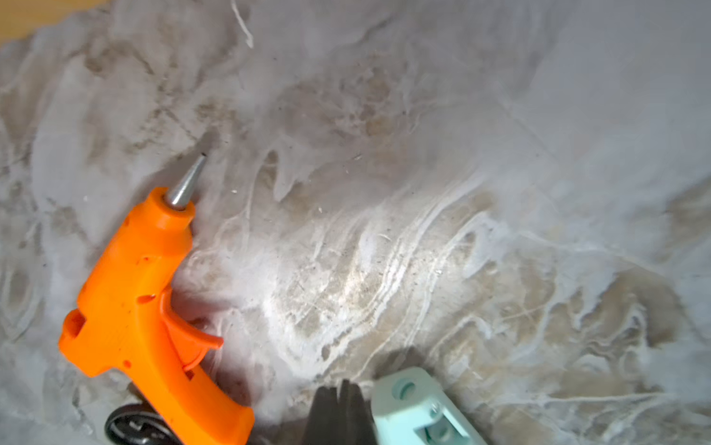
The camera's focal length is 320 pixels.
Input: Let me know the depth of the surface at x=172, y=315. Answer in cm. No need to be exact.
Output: 15
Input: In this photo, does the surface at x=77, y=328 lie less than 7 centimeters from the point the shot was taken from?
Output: No.
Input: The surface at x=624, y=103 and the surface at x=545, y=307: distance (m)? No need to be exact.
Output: 0.08
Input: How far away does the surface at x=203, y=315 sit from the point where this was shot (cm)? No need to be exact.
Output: 17
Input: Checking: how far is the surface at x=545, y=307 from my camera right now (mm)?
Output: 155
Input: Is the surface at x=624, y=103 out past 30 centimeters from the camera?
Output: No.
